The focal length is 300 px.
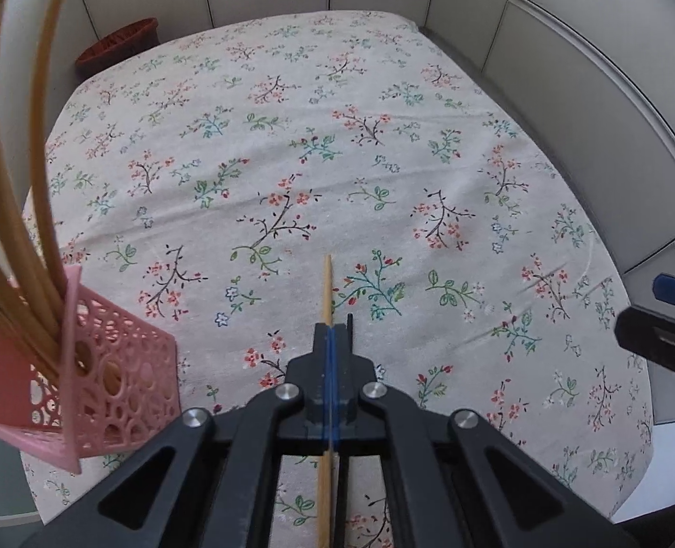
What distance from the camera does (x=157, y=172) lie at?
21.1 cm

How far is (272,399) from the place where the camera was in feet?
0.241

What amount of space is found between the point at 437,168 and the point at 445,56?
0.769ft

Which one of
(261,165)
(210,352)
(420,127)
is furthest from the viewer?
(420,127)

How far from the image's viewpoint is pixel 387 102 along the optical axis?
255 mm

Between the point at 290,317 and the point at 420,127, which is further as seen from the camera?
the point at 420,127

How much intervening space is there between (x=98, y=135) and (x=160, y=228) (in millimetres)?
193

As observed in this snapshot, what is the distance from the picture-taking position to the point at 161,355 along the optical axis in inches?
5.67

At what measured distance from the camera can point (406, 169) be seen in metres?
0.223

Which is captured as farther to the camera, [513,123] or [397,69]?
[397,69]

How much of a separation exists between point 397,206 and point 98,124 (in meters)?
0.361

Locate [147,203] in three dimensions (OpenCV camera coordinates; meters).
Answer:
(-0.154, -0.056, 0.199)

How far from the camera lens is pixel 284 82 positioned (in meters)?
0.261

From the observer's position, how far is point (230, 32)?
12.12 inches

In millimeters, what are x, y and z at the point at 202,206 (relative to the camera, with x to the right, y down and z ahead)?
(-102, -50, 202)

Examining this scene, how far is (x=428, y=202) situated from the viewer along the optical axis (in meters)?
0.212

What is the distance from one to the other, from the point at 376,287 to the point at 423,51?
0.342 m
